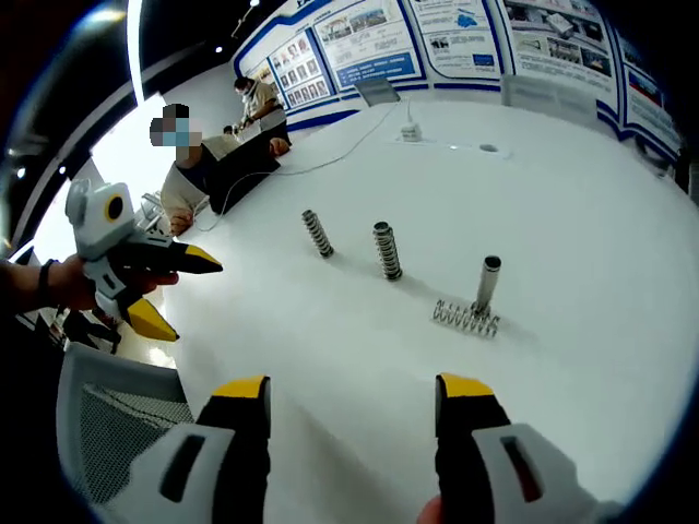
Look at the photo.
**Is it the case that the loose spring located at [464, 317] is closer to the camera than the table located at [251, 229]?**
yes

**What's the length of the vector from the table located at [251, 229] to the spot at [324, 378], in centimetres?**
29.9 cm

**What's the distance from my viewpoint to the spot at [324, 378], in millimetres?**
161 mm

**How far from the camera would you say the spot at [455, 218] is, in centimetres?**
23.5 cm

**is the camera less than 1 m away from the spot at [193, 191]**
yes

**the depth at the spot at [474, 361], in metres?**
0.135 m

